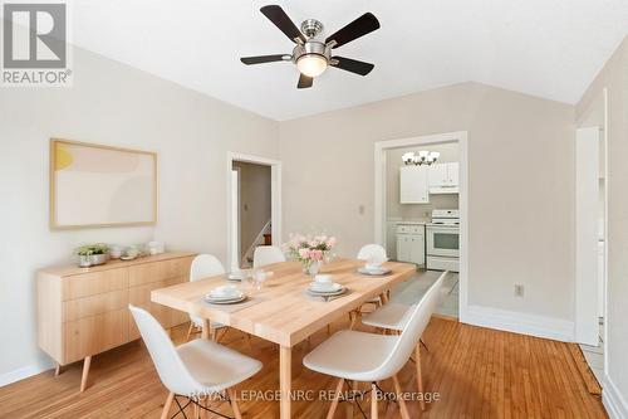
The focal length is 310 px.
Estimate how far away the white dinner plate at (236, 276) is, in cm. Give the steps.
Endpoints: (227, 277), (246, 275)
Real span ≈ 13.2 cm
Span in the image = sqrt((246 - 227)^2 + (277 - 275)^2) = 19 px
Depth = focal length * real span / span in the image = 310 * 13.2 / 19 = 215.4 cm
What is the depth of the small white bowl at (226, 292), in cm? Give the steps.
Endpoints: (209, 291), (243, 292)
Real span ≈ 18.5 cm
Span in the image = sqrt((243 - 209)^2 + (292 - 291)^2) = 34 px
Depth = focal length * real span / span in the image = 310 * 18.5 / 34 = 168.7 cm
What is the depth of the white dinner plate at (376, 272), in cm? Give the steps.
Endpoints: (357, 271), (391, 271)
Real span ≈ 25.6 cm
Span in the image = 391 - 357 = 34 px
Depth = focal length * real span / span in the image = 310 * 25.6 / 34 = 233.4 cm
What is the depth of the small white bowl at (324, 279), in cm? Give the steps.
Endpoints: (314, 278), (332, 279)
Real span ≈ 11.7 cm
Span in the image = sqrt((332 - 314)^2 + (279 - 278)^2) = 18 px
Depth = focal length * real span / span in the image = 310 * 11.7 / 18 = 201.5 cm
